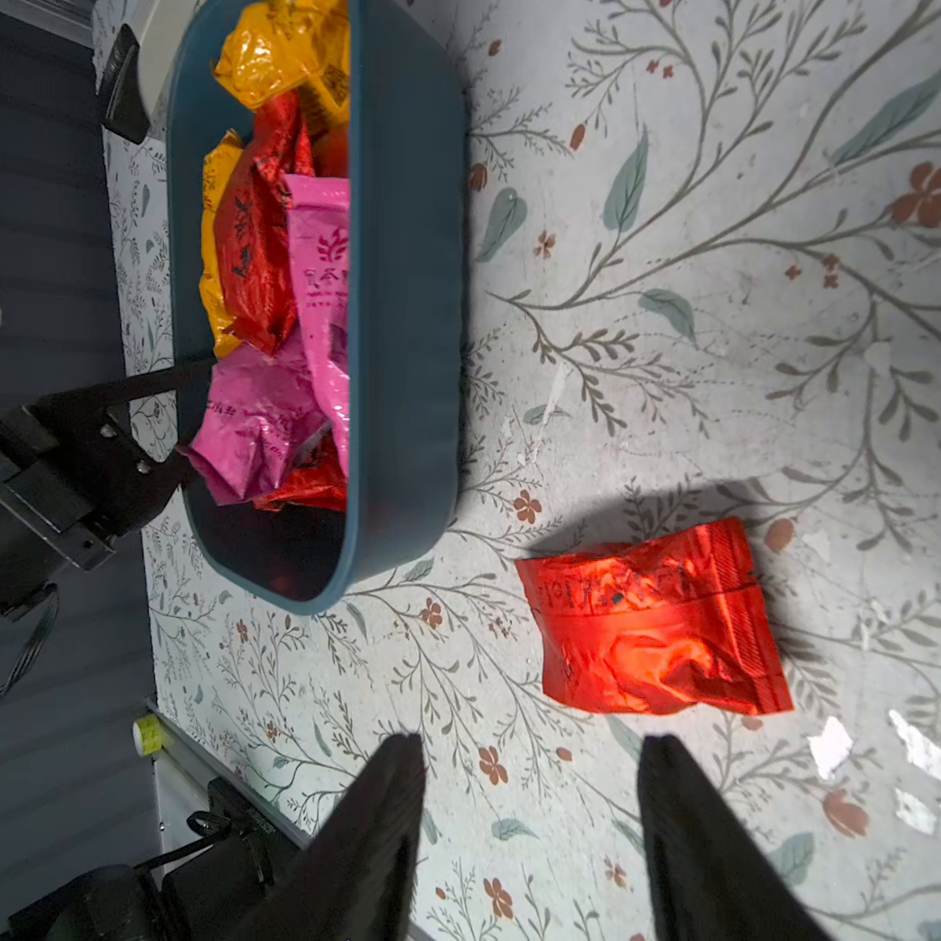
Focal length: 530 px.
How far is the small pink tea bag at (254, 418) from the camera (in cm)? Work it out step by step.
Real size ≈ 5.9 cm
Endpoints: (214, 365), (292, 468)
Size in pixels = √((292 - 214)² + (468 - 365)²) = 129 px
Distance from the camera = focal length · real size / size in pixels = 530 · 5.9 / 129 = 24.2 cm
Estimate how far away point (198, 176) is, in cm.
28.6
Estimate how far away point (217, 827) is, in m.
0.46
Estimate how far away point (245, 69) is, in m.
0.23
